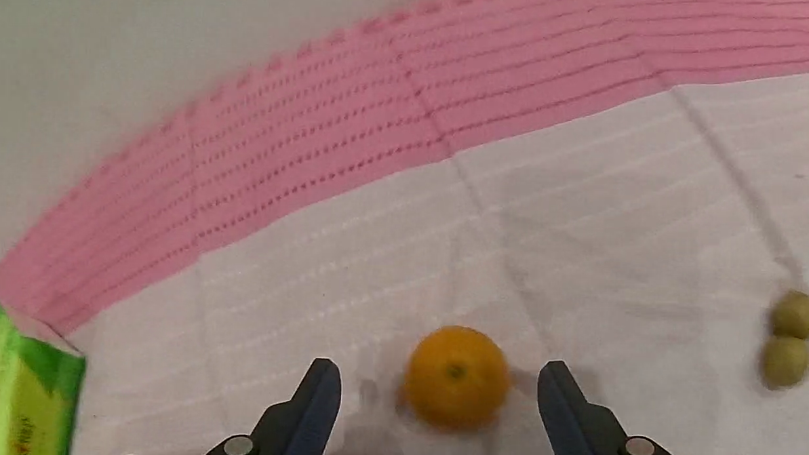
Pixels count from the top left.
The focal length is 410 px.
sensor-to-small orange at <455, 384> distance (m) = 0.133
grip width for the small orange at <455, 384> (m) = 0.037
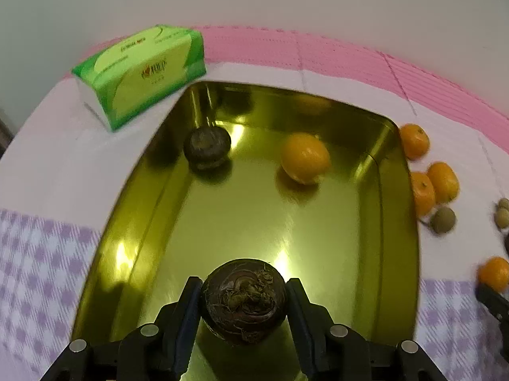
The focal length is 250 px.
sensor-to-orange at <305, 155> distance (m) = 0.164
grip width for the dark brown round fruit at <242, 299> (m) = 0.037
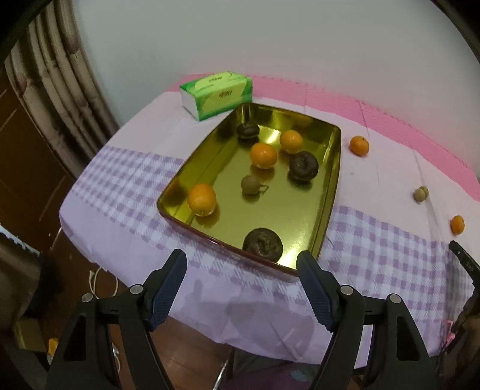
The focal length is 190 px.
sensor-to-green tissue box distance (m) = 0.306
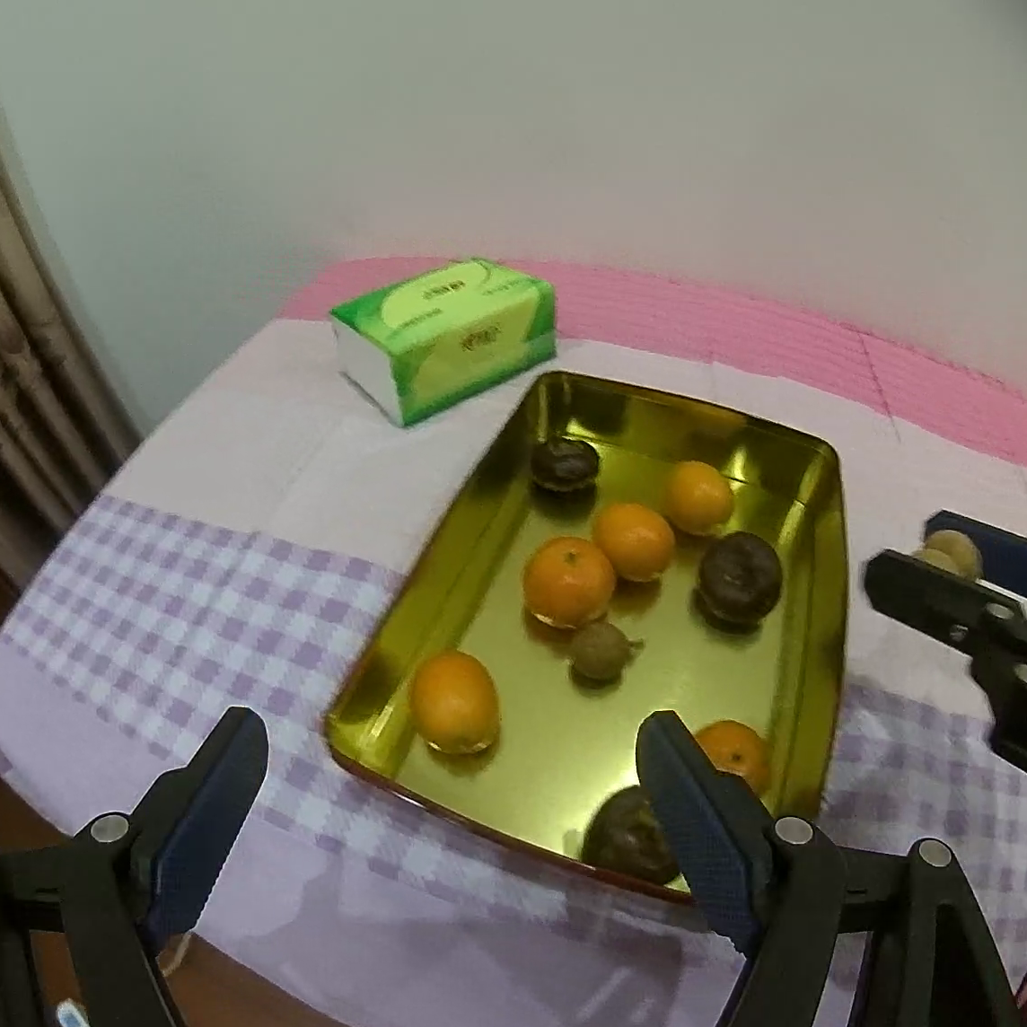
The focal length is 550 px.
sensor-to-small orange at <569, 578> distance (m) = 0.231
